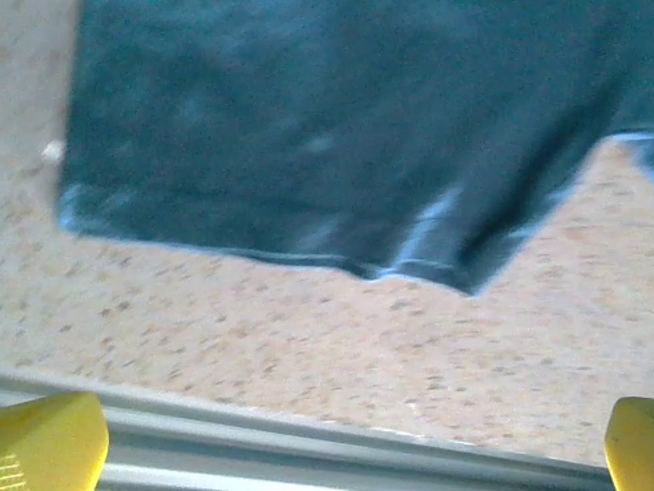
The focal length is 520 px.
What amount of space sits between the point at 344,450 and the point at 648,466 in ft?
0.628

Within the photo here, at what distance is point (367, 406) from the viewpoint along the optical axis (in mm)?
243

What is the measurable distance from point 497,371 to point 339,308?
100mm

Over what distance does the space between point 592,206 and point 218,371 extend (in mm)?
168

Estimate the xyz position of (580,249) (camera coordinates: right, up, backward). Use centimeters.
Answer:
(11.2, -0.2, -22.3)

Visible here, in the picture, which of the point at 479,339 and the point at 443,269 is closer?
the point at 443,269

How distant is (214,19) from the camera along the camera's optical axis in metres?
0.139

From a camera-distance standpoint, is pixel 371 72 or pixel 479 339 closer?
pixel 371 72

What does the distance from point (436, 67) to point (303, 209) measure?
0.208 ft

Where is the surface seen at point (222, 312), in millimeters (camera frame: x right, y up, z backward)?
(-39, -24, -194)

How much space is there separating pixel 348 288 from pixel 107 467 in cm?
12.8

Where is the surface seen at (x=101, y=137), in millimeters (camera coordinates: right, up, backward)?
(-64, 31, -149)

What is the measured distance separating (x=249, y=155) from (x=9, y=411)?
0.098 metres

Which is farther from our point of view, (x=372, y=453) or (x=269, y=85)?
(x=372, y=453)

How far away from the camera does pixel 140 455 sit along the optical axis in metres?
0.223

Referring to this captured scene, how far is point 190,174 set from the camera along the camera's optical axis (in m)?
0.161

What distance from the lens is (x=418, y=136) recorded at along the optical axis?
0.173m

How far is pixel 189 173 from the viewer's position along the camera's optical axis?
0.525 ft

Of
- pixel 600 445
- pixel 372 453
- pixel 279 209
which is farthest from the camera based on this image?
pixel 600 445

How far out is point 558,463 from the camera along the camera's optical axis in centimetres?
31.7

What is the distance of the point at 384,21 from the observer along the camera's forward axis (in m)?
0.150

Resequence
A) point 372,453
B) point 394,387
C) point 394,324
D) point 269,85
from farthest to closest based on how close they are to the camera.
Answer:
point 372,453
point 394,387
point 394,324
point 269,85

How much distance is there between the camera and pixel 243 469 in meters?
0.243
